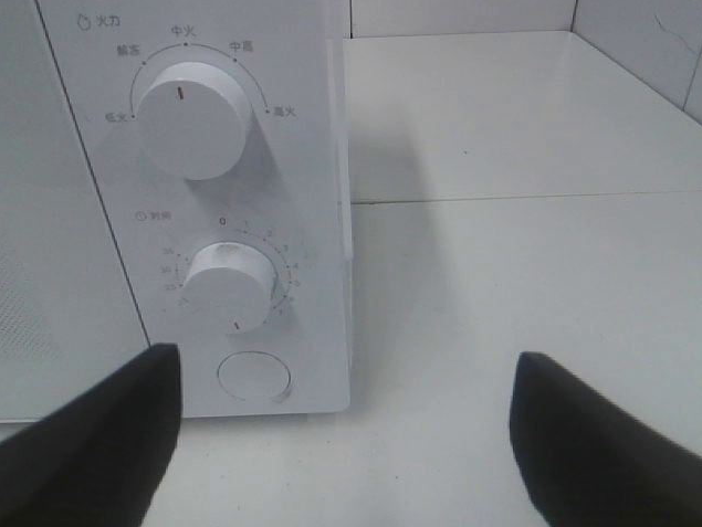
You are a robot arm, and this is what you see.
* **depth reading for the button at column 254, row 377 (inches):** 10.8
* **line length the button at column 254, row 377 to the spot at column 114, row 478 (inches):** 7.6
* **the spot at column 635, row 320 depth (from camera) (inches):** 14.5
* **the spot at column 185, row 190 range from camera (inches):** 8.5
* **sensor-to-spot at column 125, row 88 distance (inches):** 7.6
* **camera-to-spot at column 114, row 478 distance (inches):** 3.4
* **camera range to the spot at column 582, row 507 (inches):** 3.8
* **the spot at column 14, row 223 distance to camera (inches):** 8.8
